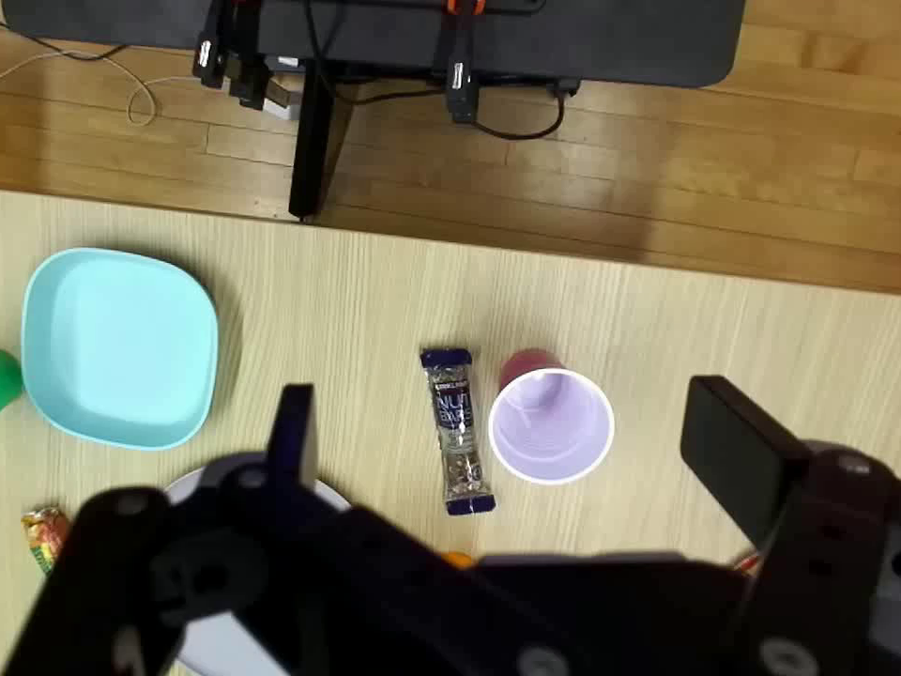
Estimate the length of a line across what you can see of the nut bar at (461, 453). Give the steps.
Physical size: about 16.3 cm
Edges: (444, 347), (471, 515)
Size in the image = sqrt((471 - 444)^2 + (515 - 347)^2) = 170 px
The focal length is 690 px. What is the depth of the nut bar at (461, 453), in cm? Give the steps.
Distance = focal length * physical size / size in the image = 690 * 16.3 / 170 = 66.2 cm
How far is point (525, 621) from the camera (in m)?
0.076
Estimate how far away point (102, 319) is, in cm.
65.9
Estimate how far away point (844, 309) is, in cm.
59.4
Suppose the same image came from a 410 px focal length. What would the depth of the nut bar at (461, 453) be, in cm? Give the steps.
Distance = focal length * physical size / size in the image = 410 * 16.3 / 170 = 39.3 cm
